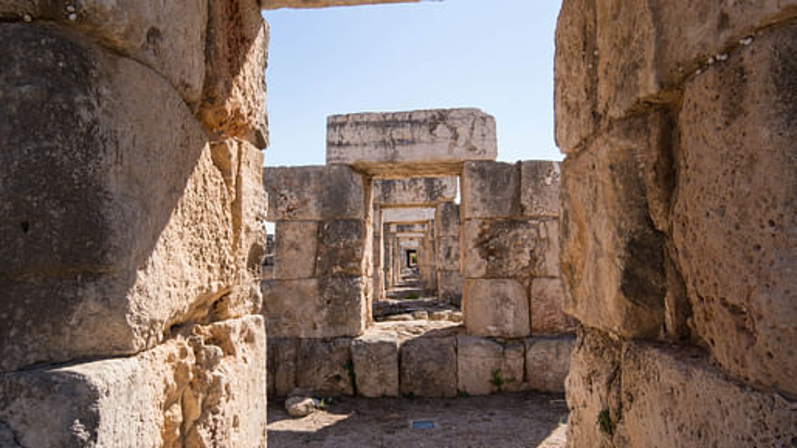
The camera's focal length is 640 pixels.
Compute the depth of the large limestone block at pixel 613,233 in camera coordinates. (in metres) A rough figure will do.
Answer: About 2.2 metres.
